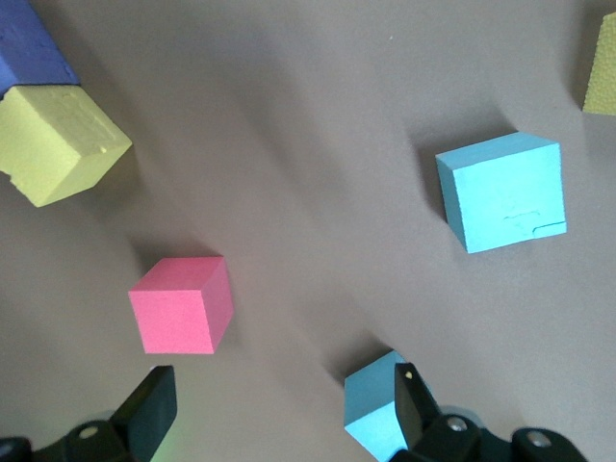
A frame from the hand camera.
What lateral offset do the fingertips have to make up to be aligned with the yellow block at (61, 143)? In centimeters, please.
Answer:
left: 15.2 cm
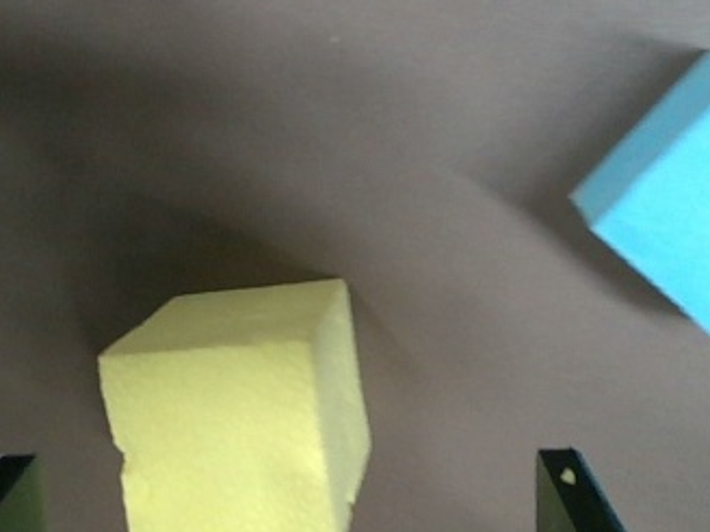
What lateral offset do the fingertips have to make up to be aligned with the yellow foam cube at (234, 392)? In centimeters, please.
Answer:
left: 1.7 cm
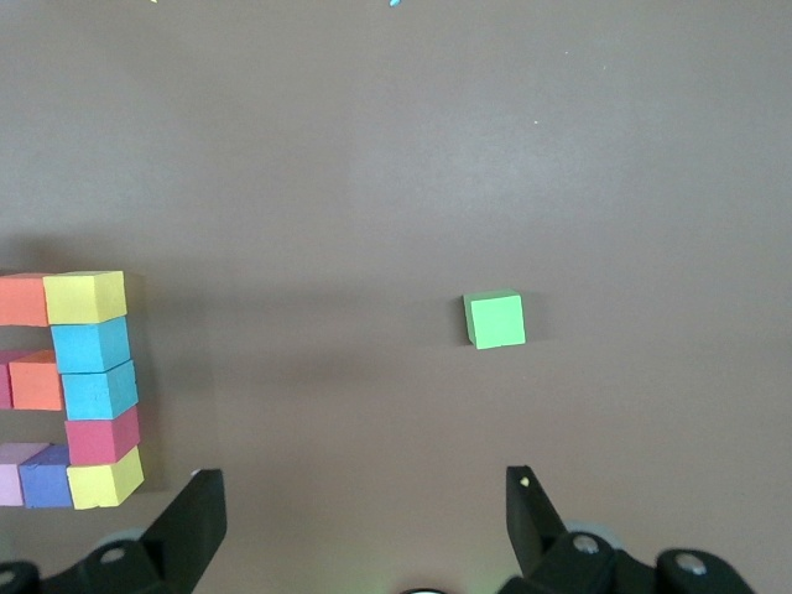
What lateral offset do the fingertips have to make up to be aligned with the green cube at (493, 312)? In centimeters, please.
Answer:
right: 12.5 cm
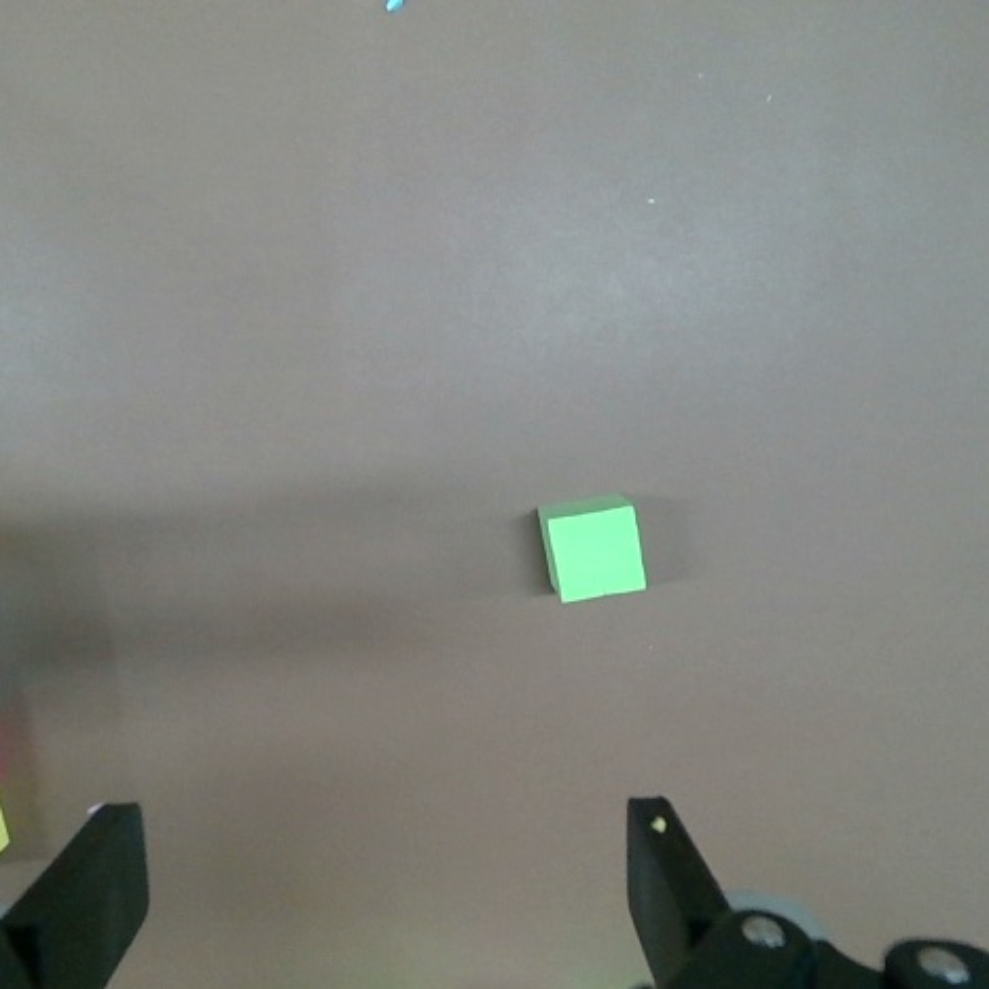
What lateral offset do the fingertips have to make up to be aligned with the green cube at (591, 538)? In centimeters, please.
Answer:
right: 11.4 cm
